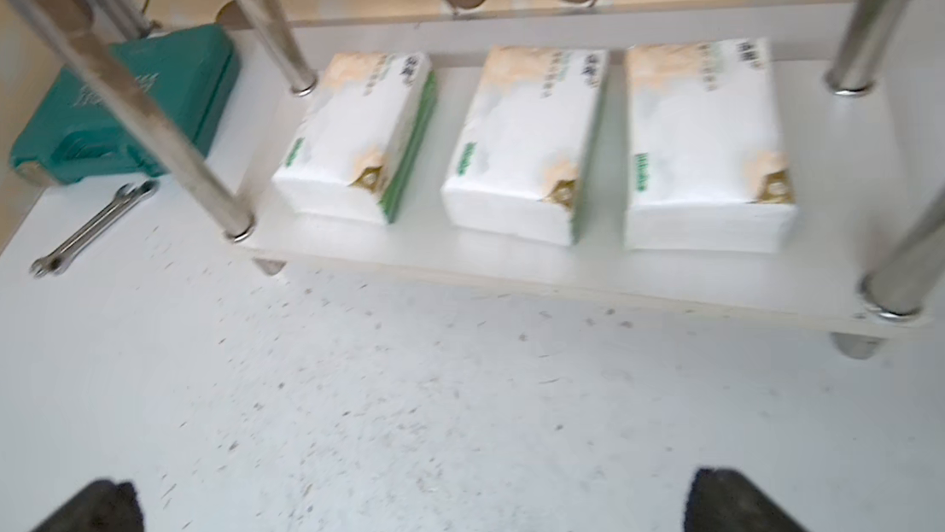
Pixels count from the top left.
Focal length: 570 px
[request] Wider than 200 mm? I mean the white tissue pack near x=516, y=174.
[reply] No.
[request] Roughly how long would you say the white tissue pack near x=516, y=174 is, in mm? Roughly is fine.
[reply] 135 mm.
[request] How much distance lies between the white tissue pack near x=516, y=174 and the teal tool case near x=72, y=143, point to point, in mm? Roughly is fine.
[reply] 549 mm.
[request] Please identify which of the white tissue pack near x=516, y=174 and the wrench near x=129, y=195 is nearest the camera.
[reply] The white tissue pack.
